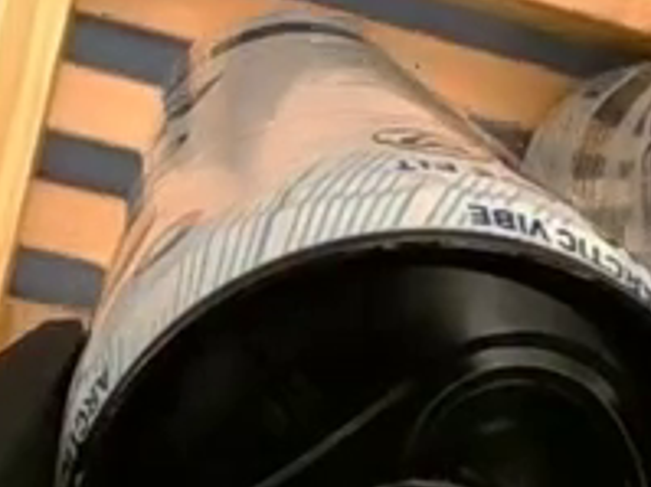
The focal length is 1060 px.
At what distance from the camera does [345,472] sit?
0.080 meters

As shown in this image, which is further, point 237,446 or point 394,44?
point 394,44

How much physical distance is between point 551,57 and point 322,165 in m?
0.172

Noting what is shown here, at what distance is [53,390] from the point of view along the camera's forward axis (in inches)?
3.37

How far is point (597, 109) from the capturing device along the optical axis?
21.9 centimetres

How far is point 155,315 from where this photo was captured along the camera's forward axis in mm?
79

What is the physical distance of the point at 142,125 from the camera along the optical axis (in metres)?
0.235

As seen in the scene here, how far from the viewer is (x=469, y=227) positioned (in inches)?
3.08

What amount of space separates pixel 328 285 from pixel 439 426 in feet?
0.044

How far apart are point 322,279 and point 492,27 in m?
0.182

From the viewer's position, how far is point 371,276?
0.078 m

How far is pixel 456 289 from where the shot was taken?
79 millimetres

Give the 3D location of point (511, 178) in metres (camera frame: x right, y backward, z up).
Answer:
(0.015, -0.089, 0.006)

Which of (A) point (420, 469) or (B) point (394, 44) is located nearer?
(A) point (420, 469)

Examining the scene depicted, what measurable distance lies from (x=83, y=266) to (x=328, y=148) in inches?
5.91

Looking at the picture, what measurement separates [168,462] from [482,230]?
0.029 m

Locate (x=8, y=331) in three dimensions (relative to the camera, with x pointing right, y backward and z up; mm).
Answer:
(-70, -231, -19)

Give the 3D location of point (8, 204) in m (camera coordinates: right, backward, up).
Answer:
(-0.066, -0.216, 0.008)

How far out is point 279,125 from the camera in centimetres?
11.3
